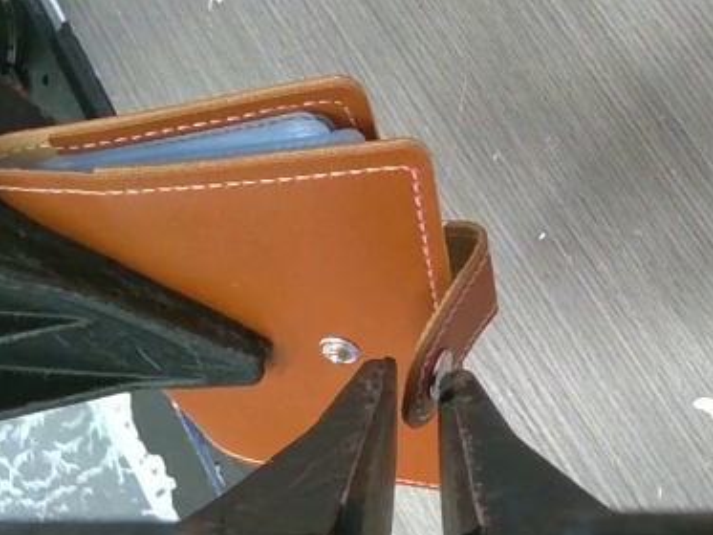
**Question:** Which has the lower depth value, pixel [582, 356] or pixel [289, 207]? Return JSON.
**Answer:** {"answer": "pixel [289, 207]"}

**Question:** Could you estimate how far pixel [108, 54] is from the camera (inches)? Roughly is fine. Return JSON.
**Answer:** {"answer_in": 18}

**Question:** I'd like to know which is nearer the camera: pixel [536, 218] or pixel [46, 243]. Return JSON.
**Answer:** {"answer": "pixel [46, 243]"}

